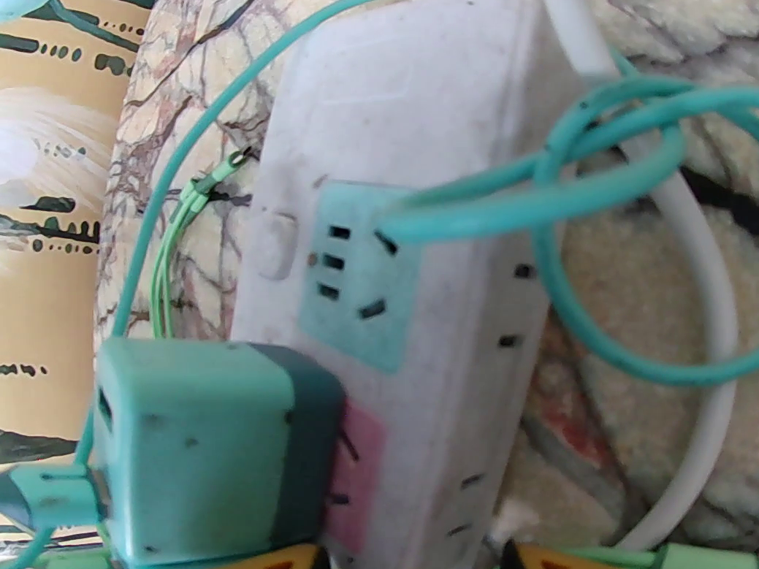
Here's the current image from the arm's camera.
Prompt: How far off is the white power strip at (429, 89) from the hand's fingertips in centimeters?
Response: 8.4

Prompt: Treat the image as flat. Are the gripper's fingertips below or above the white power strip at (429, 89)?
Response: below

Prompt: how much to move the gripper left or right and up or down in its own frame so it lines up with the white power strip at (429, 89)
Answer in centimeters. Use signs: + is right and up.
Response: -0.1, 7.8

